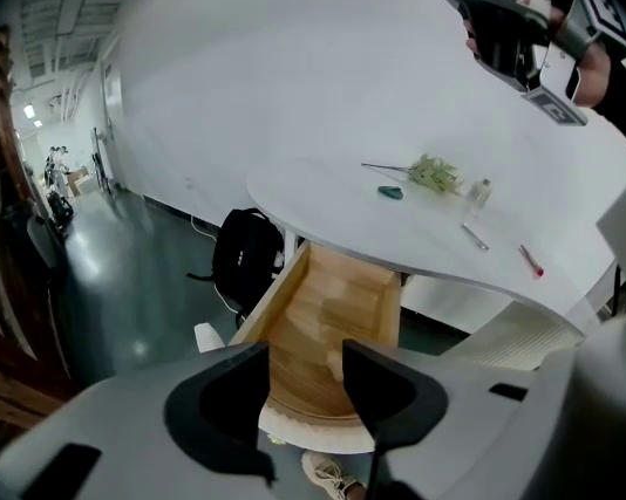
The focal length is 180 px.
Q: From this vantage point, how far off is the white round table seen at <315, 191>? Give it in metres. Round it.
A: 0.30
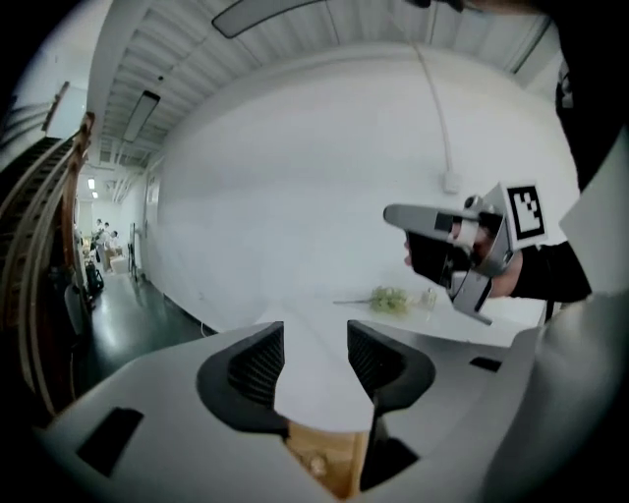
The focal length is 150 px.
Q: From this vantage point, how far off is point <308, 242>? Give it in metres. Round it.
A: 0.79
